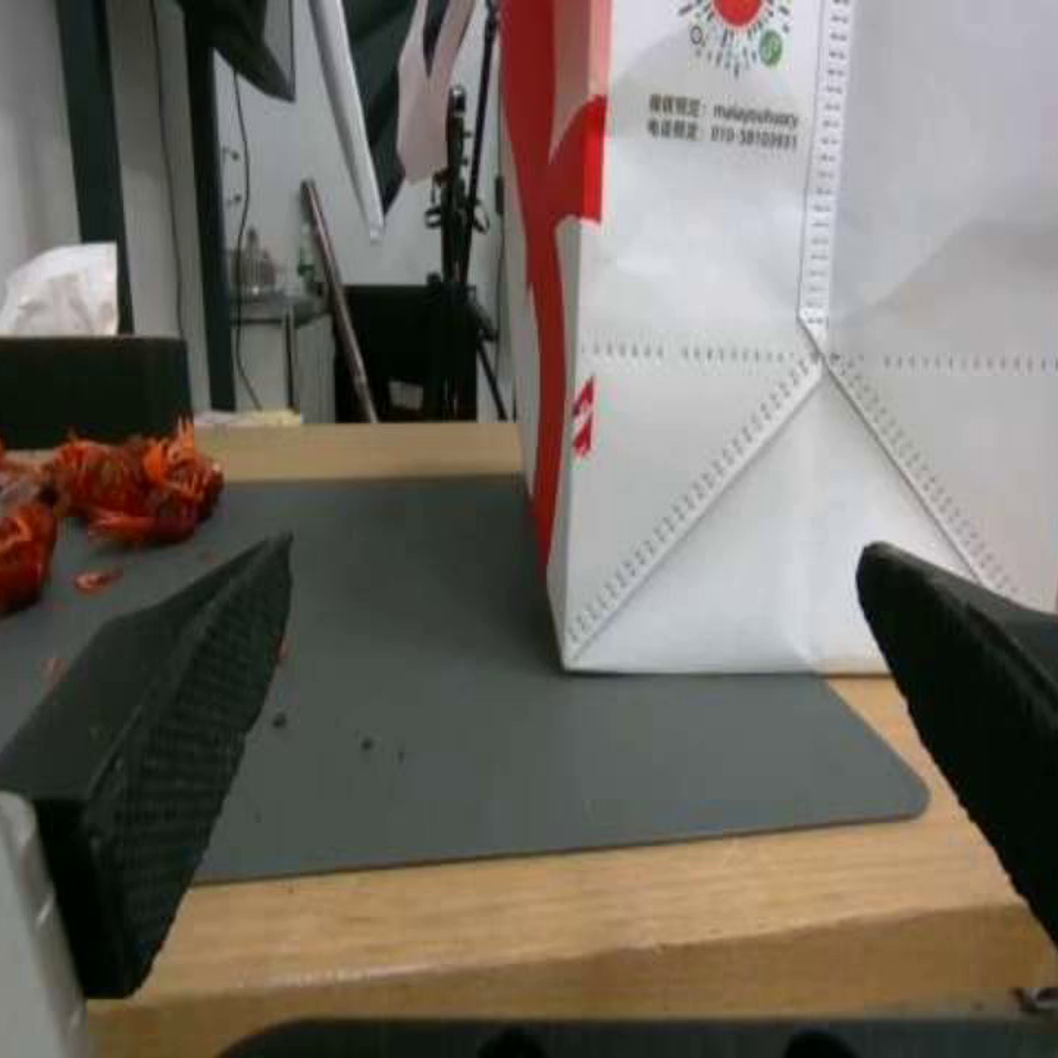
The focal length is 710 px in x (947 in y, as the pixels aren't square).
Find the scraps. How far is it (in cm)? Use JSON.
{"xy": [131, 478], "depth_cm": 47.1}
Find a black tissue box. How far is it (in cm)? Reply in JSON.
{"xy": [27, 384], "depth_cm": 64.4}
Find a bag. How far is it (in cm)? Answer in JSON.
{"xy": [836, 296], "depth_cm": 25.6}
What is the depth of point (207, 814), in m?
0.093
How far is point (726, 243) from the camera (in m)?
0.252
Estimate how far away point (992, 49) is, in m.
0.240
